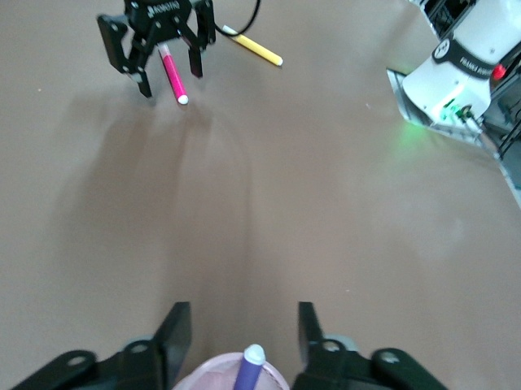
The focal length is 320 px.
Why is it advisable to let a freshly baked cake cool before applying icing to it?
The heat of a warm cake can melt the icing and cause it to slide off.
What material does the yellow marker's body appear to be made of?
Plastic, apparently.
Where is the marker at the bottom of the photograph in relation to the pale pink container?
It is in the container.
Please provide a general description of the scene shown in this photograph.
The view looks down on a plain brownish surface, with the dark jaws of a gripper at the bottom edge on either side of a pale pink container holding a marker. Near the top, another black gripper is beside a pink marker and a yellow marker. Part of a white robotic arm or base is visible in the upper right corner, with a green glow and a red part.
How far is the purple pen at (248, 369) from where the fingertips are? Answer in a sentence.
That's about 1.6 inches.
